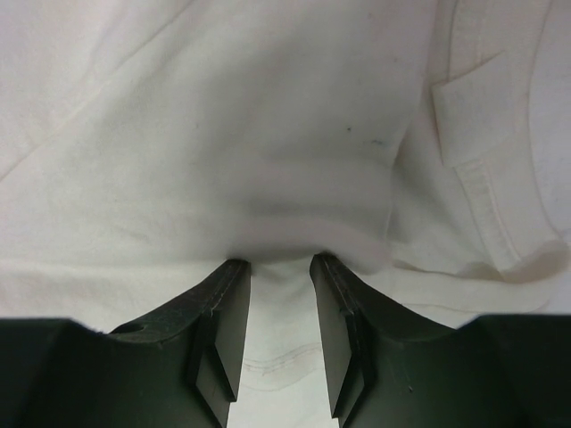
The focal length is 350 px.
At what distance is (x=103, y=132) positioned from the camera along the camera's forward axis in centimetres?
11.6

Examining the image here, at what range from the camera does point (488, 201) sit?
141 mm

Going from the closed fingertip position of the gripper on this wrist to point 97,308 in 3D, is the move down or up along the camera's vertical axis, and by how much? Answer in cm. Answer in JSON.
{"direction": "down", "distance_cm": 2.5}

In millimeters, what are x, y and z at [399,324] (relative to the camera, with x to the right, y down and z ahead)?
(24, 23, 72)

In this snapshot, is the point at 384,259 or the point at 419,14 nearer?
the point at 419,14

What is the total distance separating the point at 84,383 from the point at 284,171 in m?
0.10

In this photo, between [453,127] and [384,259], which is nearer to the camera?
[453,127]

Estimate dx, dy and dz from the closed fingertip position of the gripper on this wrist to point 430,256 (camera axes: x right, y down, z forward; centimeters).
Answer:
(6.9, 0.1, 0.8)

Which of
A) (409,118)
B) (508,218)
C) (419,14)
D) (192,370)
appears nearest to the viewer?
(192,370)

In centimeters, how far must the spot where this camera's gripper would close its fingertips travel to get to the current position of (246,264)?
1.8

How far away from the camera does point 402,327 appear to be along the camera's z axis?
6.9 cm

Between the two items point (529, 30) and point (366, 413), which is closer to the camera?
point (366, 413)

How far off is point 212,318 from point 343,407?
0.134 feet

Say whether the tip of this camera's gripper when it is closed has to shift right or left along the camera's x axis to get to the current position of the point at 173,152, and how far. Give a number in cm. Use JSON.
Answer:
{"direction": "left", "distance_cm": 3.5}

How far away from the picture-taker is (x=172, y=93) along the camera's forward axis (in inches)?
4.38

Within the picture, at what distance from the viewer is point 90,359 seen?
1.41 inches

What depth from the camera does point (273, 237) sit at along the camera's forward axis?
0.474 ft

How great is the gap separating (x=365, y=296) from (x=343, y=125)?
0.199 feet

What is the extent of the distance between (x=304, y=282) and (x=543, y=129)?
0.11m

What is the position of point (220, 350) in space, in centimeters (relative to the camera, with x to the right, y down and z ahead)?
(-1.5, 3.4, 8.6)

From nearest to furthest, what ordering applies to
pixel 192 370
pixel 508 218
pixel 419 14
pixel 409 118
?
1. pixel 192 370
2. pixel 419 14
3. pixel 409 118
4. pixel 508 218

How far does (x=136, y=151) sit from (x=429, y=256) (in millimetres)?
129

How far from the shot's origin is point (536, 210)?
14.5 centimetres

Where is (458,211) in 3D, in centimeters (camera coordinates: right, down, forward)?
(7.2, 0.0, 14.4)

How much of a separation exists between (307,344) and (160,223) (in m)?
0.10

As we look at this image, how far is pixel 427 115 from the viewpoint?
12.2 cm

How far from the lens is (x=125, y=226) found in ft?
0.44
